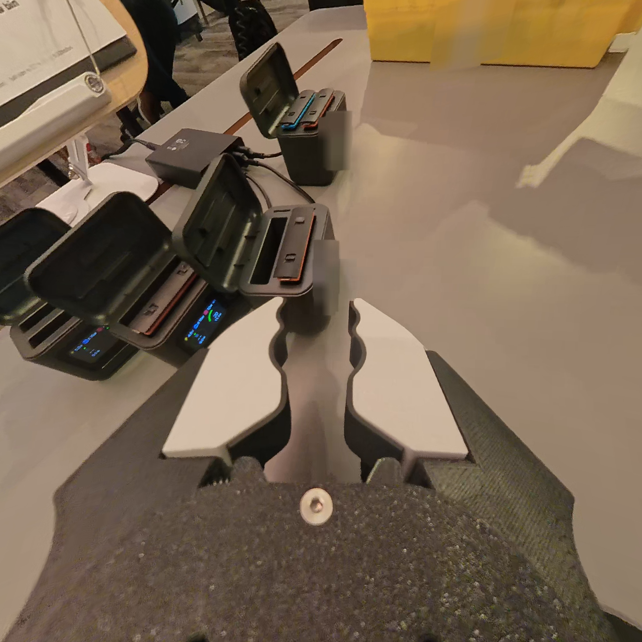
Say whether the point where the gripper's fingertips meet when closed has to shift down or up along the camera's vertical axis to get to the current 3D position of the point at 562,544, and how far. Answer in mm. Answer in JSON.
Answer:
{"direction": "down", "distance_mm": 50}

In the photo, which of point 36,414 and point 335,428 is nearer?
point 335,428

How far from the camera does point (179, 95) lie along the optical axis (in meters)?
1.839

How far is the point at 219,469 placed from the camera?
0.062 metres

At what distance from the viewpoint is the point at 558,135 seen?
0.783 feet

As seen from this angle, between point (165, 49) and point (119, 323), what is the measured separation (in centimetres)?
246.2

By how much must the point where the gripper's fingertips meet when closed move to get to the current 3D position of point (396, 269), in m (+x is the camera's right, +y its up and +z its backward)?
(0.058, 0.030, -0.059)

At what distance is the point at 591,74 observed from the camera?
0.273 m

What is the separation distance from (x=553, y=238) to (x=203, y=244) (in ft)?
0.762

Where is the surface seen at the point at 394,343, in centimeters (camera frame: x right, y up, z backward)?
(2.6, -0.8, -9.6)

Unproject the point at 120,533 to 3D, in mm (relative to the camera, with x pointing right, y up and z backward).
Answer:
(-36, -38, -48)

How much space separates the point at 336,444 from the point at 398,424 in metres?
0.094

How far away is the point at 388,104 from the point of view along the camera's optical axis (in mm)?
323

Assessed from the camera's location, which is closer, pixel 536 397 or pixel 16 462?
pixel 536 397

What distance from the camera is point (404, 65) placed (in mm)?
365

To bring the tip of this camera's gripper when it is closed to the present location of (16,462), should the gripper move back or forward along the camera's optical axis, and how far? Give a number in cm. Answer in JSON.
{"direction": "forward", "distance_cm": 3.8}

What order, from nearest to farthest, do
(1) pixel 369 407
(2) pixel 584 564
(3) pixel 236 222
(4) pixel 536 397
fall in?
(1) pixel 369 407, (2) pixel 584 564, (4) pixel 536 397, (3) pixel 236 222

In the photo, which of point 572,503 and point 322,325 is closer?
point 572,503

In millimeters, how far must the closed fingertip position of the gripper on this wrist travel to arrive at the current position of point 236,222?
85

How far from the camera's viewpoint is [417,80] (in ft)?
1.104

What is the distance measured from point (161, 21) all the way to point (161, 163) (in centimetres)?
221.6

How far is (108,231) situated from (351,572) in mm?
196

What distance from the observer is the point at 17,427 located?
0.643ft

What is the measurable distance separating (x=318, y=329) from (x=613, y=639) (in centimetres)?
16.2

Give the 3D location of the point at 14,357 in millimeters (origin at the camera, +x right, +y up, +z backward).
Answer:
(-264, -32, -232)

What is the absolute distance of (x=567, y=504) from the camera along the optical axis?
0.120 meters

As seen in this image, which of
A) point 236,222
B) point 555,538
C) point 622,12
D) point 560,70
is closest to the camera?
point 555,538
